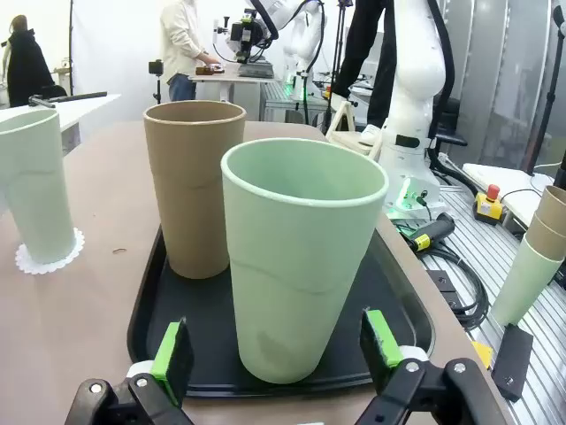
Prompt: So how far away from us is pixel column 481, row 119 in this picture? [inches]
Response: Roughly 100 in from the viewpoint.

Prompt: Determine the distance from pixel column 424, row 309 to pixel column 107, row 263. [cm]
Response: That's roughly 32 cm.

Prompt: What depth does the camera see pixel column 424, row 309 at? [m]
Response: Roughly 0.27 m from the viewpoint.

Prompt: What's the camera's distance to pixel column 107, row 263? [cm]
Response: The depth is 30 cm.

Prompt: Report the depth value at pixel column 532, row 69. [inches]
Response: 73 in.

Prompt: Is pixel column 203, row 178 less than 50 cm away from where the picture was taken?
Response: yes

